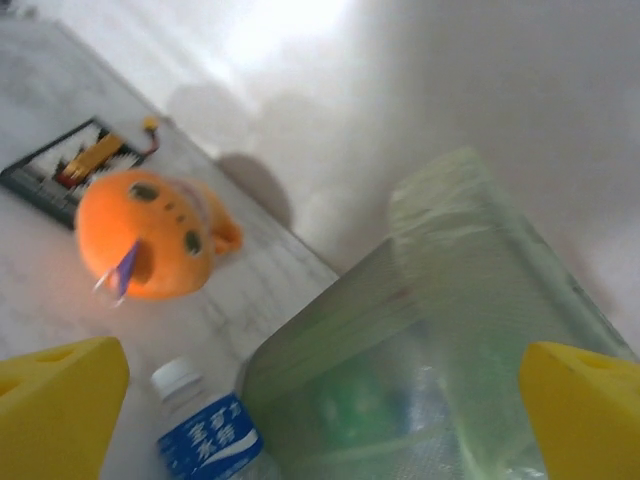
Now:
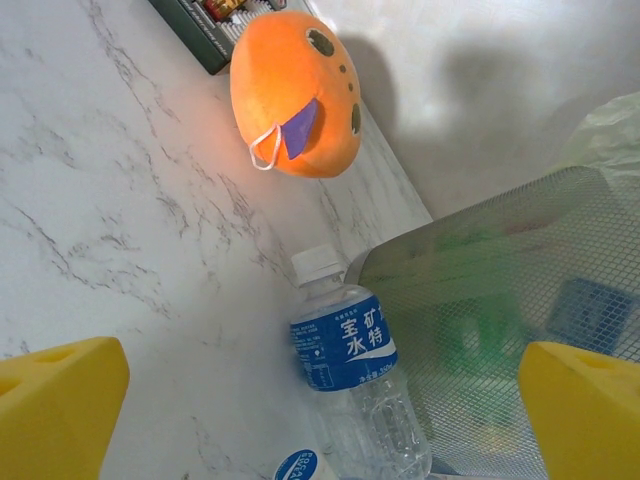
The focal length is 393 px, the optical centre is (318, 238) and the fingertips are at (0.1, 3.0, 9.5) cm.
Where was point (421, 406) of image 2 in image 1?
out of view
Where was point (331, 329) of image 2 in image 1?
[183, 438]
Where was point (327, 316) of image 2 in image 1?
[180, 426]
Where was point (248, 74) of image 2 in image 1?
[83, 232]
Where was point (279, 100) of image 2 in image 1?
[109, 248]
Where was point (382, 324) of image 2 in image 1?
[236, 420]
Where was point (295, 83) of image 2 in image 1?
[120, 232]
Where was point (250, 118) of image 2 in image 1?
[92, 266]
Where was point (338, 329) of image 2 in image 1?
[188, 436]
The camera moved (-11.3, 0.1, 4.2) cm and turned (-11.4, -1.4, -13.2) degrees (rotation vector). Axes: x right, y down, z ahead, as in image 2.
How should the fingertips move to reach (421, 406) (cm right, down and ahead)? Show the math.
Match in image 1: out of view, so can't triangulate
Depth ≈ 27.7 cm
Right of the camera ≈ 7.3 cm
Down from the camera ≈ 12.0 cm
From the fingertips = (right, down, depth) - fingertips = (7.3, 12.0, 27.7) - (0.1, 3.0, 9.5) = (7.2, 9.0, 18.2) cm
Is that point where the fingertips would close? no
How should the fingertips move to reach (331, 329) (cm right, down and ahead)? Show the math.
Match in image 1: (183, 438)
Lens distortion: small
Without the rotation = (183, 438) rotated by (11.4, 1.4, 13.2) degrees = (172, 316)
Parallax in x = 172 - 331 = -159 px
Pixels from centre = 172 - 318 = -146 px
Depth = (focal length · move right - pixels from centre · move ahead) / parallax = (393 · (-11.3) - (-146) · 4.2) / (-159) = (-4440.9 - (-613.2)) / (-159) = -3827.7 / (-159) = 24.1 cm
Right of the camera = (x - centre x) · depth / focal length = (331 - 318) · 24.1 / 393 = 0.8 cm
Down from the camera = (y - centre y) · depth / focal length = (329 - 238) · 24.1 / 393 = 5.6 cm
From the fingertips = (right, down, depth) - fingertips = (0.8, 5.6, 24.1) - (0.1, 3.0, 9.5) = (0.7, 2.6, 14.6) cm
Is that point where the fingertips would close? no
